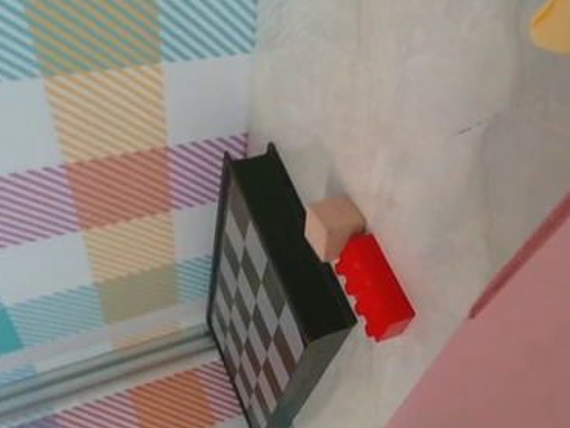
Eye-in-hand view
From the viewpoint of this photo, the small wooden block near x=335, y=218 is 40.4 centimeters away.
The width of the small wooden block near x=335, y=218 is 4.0 centimeters.
